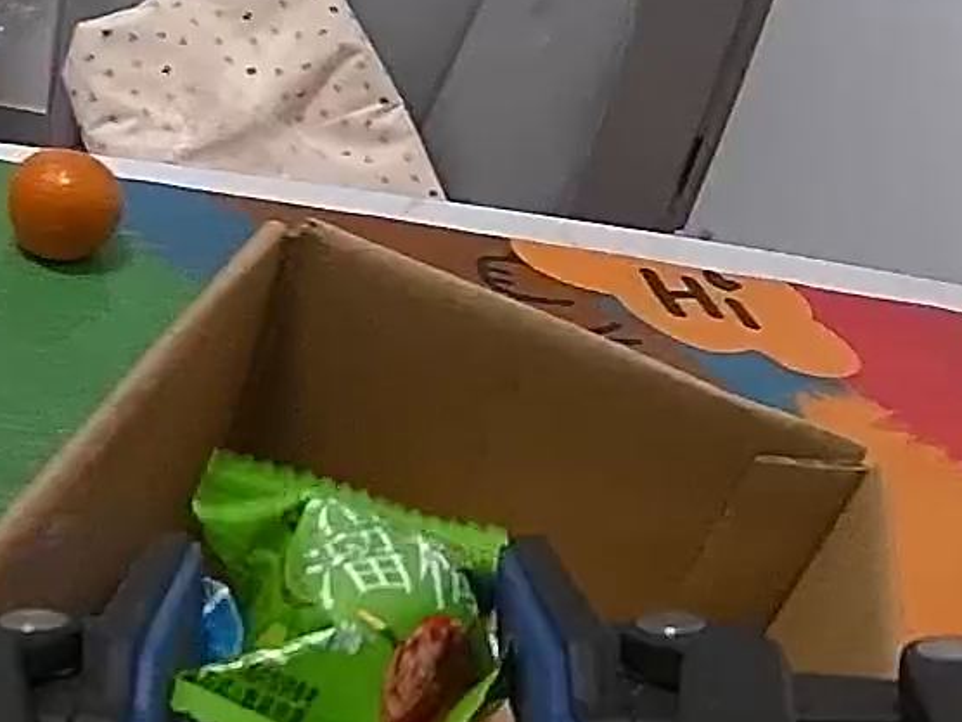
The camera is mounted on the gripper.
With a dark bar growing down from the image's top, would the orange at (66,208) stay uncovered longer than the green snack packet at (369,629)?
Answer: no
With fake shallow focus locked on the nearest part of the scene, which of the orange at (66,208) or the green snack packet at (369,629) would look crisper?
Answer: the green snack packet
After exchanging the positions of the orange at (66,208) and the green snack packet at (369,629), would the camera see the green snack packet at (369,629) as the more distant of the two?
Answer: yes
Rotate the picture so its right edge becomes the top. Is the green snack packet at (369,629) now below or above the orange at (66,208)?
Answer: above
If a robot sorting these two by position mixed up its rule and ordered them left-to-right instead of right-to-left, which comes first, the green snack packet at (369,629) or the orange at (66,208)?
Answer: the orange
